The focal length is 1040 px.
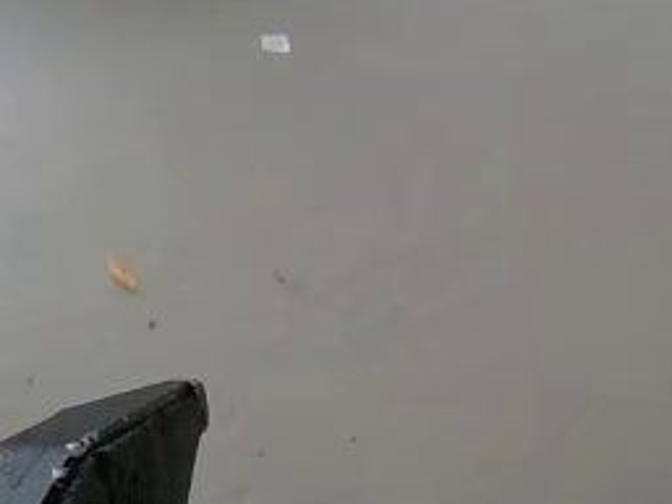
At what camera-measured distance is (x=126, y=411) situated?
0.291 ft

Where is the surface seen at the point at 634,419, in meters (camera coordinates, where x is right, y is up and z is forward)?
(0.038, -0.021, 0.128)

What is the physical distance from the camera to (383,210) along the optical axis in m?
0.157

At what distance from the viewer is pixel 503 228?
0.507 feet

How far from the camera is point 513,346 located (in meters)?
0.137

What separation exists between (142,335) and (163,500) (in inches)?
1.91

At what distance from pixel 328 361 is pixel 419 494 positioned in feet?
0.078

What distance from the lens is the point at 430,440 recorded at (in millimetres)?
126

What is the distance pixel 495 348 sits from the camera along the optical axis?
13.7 centimetres

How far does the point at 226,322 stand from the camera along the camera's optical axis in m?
0.141

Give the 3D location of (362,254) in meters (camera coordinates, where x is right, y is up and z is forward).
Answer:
(0.004, -0.001, 0.150)

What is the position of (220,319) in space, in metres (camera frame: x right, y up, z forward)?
(-0.015, -0.009, 0.141)

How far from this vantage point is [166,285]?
14.5 cm

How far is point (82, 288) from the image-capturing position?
0.476 ft
